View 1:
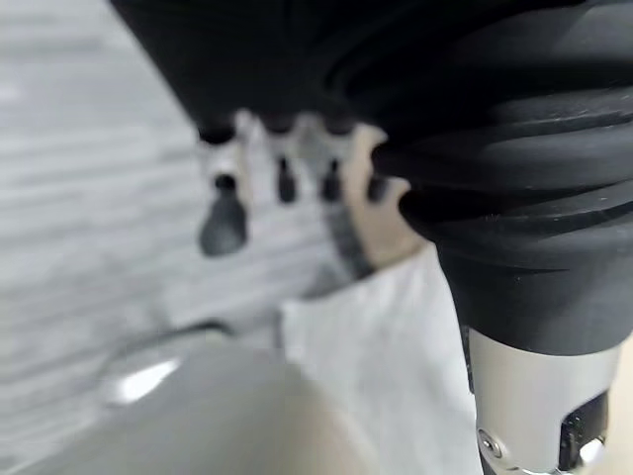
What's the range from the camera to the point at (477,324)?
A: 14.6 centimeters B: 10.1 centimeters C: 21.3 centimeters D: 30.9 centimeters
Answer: B
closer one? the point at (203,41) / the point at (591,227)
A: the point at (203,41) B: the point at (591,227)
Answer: B
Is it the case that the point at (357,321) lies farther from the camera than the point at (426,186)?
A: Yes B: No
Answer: A
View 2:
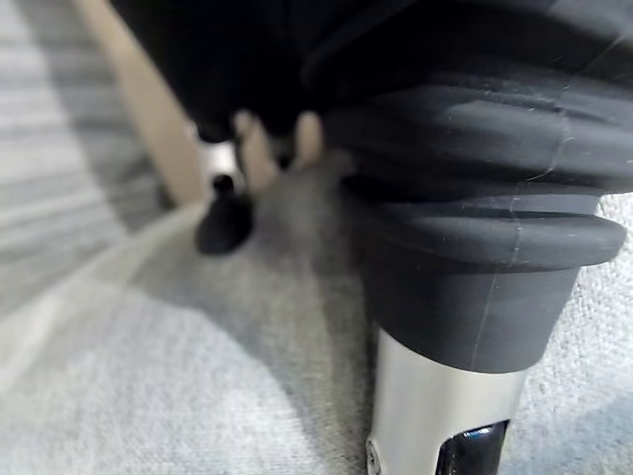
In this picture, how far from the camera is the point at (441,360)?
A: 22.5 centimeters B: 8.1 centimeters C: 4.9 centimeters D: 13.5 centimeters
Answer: B
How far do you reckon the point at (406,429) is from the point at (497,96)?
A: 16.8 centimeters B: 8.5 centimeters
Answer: B
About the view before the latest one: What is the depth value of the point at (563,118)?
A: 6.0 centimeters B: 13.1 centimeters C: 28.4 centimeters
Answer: A
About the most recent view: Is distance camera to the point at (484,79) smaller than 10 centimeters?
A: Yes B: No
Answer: A
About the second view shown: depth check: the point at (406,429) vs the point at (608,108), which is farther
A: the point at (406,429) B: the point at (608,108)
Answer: A
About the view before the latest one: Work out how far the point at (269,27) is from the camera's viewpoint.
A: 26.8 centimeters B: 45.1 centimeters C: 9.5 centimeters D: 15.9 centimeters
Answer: C
